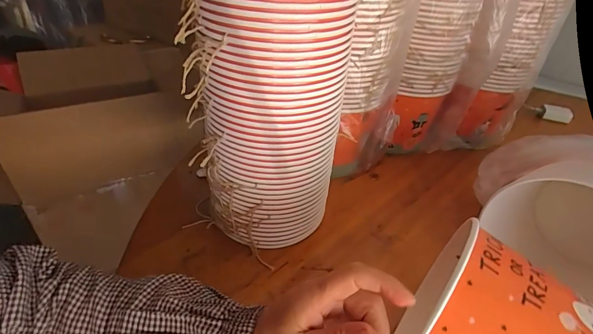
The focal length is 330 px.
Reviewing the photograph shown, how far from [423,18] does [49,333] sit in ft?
1.85

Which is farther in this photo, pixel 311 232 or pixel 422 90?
pixel 422 90

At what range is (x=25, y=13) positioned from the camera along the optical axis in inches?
67.51

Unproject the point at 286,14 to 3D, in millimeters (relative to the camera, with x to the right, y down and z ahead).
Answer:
(-8, -123, 268)

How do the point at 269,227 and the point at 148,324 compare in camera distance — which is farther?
the point at 269,227

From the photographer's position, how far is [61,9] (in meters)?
1.56

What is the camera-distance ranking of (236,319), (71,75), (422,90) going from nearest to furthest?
(236,319)
(422,90)
(71,75)

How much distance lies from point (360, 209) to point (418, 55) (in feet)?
0.84

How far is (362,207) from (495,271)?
0.900ft

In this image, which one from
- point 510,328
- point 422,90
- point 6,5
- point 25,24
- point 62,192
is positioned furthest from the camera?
point 25,24

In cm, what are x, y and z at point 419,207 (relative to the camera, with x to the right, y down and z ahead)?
(19.4, 6.4, 52.4)

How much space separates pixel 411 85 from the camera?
543 mm

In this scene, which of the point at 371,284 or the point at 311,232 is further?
the point at 311,232

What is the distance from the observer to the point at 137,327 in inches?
10.63

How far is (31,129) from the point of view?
627 mm

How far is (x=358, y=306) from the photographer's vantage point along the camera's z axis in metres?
0.24

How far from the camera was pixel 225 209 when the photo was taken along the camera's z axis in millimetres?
419

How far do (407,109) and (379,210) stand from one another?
0.625 feet

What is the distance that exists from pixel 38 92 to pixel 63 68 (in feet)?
0.43

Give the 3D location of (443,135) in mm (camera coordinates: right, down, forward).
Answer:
(273, -58, 615)

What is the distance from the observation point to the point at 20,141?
64.0cm

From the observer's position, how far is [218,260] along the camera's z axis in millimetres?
418

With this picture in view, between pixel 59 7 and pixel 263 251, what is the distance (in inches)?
69.54
